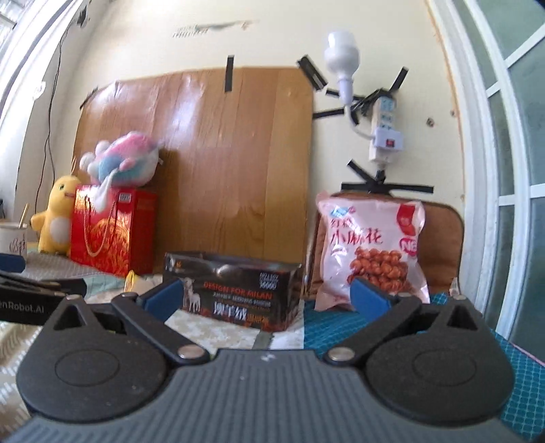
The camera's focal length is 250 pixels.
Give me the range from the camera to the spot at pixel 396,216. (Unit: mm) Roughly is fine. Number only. 463
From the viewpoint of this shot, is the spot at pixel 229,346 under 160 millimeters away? No
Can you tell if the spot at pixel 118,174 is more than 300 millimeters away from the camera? Yes
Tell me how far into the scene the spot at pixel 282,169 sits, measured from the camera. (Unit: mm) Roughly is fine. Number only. 528
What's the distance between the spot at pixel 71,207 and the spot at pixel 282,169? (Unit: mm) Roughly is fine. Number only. 532
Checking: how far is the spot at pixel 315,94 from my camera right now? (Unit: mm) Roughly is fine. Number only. 546
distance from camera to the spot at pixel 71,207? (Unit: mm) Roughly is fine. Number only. 498
